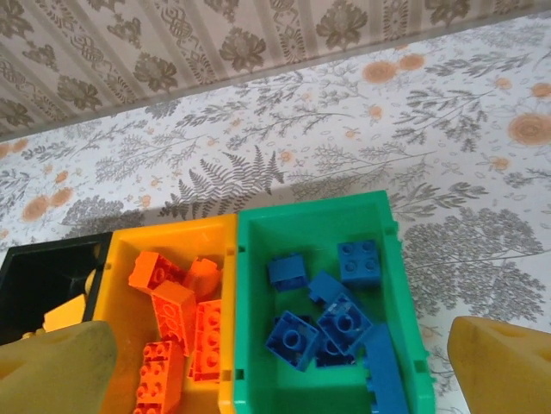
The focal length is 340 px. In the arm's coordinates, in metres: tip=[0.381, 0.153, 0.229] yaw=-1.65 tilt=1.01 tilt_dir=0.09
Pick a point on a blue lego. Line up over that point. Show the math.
Blue lego: pixel (294, 340)
Spot straight below the gripper: (351, 383)
Offset right in the picture ≈ -0.036 m
Offset up in the picture ≈ 0.029 m
Picture right, in the arm's axes = (cos(yaw), sin(yaw)) = (cos(-1.65), sin(-1.65)) = (-0.079, -0.997)
Picture up, in the arm's axes = (-sin(yaw), cos(yaw)) = (0.997, -0.079)
Move = offset right × picture right + offset up × picture up = -0.036 × (-0.079, -0.997) + 0.029 × (0.997, -0.079) = (0.032, 0.034) m
New position = tip + move = (0.381, 0.153) + (0.032, 0.034) = (0.413, 0.187) m
Distance to move = √(0.032² + 0.034²) = 0.047 m
Lined up to begin with (within 0.02 m)? 0.047 ≥ 0.02, so no
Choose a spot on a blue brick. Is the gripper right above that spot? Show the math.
Blue brick: pixel (343, 321)
Spot straight below the gripper: (351, 383)
Offset right in the picture ≈ 0.003 m
Offset up in the picture ≈ 0.039 m
Picture right, in the arm's axes = (cos(yaw), sin(yaw)) = (cos(-1.65), sin(-1.65)) = (-0.079, -0.997)
Picture up, in the arm's axes = (-sin(yaw), cos(yaw)) = (0.997, -0.079)
Move = offset right × picture right + offset up × picture up = 0.003 × (-0.079, -0.997) + 0.039 × (0.997, -0.079) = (0.039, -0.006) m
New position = tip + move = (0.381, 0.153) + (0.039, -0.006) = (0.420, 0.147) m
Distance to move = √(0.039² + (-0.006)²) = 0.039 m
Lined up (within 0.02 m)? 0.039 ≥ 0.02, so no
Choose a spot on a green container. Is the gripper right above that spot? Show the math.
Green container: pixel (311, 228)
Spot straight below the gripper: (351, 383)
Offset right in the picture ≈ -0.015 m
Offset up in the picture ≈ 0.115 m
Picture right, in the arm's axes = (cos(yaw), sin(yaw)) = (cos(-1.65), sin(-1.65)) = (-0.079, -0.997)
Picture up, in the arm's axes = (-sin(yaw), cos(yaw)) = (0.997, -0.079)
Move = offset right × picture right + offset up × picture up = -0.015 × (-0.079, -0.997) + 0.115 × (0.997, -0.079) = (0.116, 0.006) m
New position = tip + move = (0.381, 0.153) + (0.116, 0.006) = (0.497, 0.159) m
Distance to move = √(0.116² + 0.006²) = 0.116 m
Lined up (within 0.02 m)? 0.116 ≥ 0.02, so no
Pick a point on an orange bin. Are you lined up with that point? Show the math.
Orange bin: pixel (125, 306)
Spot straight below the gripper: (351, 383)
Offset right in the picture ≈ -0.180 m
Offset up in the picture ≈ 0.062 m
Picture right, in the arm's axes = (cos(yaw), sin(yaw)) = (cos(-1.65), sin(-1.65)) = (-0.079, -0.997)
Picture up, in the arm's axes = (-sin(yaw), cos(yaw)) = (0.997, -0.079)
Move = offset right × picture right + offset up × picture up = -0.180 × (-0.079, -0.997) + 0.062 × (0.997, -0.079) = (0.076, 0.175) m
New position = tip + move = (0.381, 0.153) + (0.076, 0.175) = (0.457, 0.328) m
Distance to move = √(0.076² + 0.175²) = 0.191 m
Lined up (within 0.02 m)? 0.191 ≥ 0.02, so no
